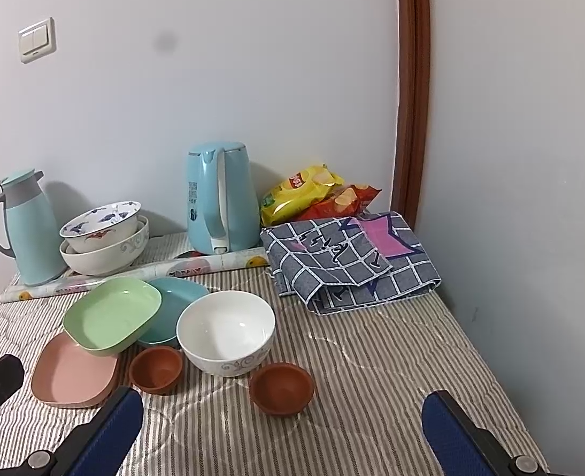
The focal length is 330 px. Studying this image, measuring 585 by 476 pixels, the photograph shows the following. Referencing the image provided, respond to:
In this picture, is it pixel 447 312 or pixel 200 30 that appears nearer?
pixel 447 312

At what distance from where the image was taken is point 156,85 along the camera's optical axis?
1.958 ft

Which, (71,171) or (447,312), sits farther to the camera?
(71,171)

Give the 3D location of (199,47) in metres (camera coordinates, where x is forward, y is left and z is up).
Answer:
(0.583, 0.183, 0.402)

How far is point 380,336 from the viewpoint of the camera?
0.443 meters

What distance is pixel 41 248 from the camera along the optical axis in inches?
21.43

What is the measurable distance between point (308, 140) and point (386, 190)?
24.2 cm

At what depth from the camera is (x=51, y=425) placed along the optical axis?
28.9cm

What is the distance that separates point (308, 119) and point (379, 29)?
283 millimetres

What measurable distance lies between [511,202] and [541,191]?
0.073 metres

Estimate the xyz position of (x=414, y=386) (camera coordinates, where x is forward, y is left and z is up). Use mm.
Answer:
(366, -158, -182)

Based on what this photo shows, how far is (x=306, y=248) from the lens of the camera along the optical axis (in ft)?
1.817

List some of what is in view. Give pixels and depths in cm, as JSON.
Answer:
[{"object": "blue plate", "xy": [177, 297], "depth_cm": 51.0}, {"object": "green plate", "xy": [112, 316], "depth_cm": 42.9}, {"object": "white bowl", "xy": [226, 330], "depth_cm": 42.8}, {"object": "pink plate", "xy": [72, 374], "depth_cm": 36.3}]

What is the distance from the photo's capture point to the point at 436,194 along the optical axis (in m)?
0.696

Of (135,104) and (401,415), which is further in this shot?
(135,104)

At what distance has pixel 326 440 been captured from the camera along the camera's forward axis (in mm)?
304

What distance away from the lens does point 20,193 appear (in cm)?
49.2

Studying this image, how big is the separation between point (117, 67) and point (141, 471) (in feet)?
2.336
